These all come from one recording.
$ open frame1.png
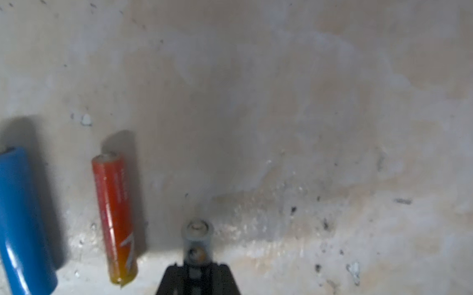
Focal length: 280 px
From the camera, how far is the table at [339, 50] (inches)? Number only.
4.2

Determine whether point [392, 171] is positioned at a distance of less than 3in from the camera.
no

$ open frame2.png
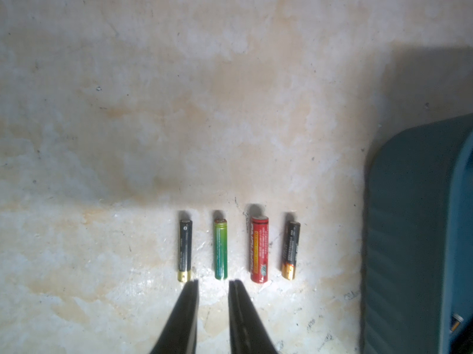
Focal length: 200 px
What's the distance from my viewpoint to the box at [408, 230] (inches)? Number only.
5.4

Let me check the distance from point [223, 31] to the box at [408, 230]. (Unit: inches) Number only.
7.0

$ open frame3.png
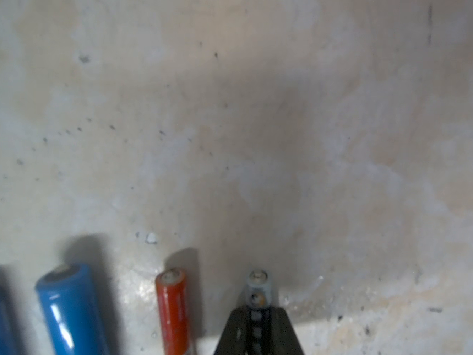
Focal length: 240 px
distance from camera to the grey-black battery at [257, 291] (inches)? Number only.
3.4

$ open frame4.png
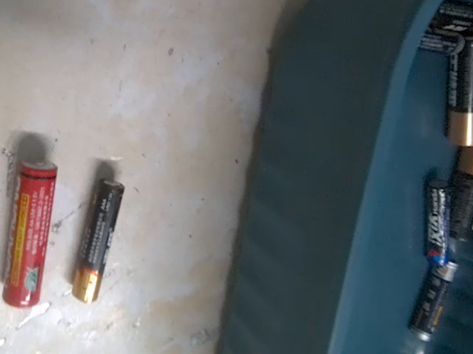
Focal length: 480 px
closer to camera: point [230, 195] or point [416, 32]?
point [416, 32]

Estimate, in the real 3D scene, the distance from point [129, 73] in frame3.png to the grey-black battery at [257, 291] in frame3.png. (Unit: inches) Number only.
3.1

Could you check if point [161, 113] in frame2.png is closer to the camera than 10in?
yes

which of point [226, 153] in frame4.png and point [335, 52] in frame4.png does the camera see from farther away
point [226, 153] in frame4.png

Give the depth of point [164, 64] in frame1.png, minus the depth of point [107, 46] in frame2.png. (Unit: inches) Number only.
-1.7

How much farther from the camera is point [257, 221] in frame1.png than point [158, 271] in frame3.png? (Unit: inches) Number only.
1.1

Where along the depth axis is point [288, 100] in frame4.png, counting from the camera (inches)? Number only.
7.6

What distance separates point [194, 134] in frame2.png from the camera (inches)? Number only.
5.8

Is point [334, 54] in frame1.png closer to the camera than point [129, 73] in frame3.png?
no

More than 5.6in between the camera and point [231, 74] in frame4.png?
yes

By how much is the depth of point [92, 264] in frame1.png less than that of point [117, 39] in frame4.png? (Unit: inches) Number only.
2.4

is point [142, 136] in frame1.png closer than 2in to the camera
no

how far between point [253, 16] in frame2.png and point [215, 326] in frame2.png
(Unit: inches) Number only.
9.1

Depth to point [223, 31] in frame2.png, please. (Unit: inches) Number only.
5.8

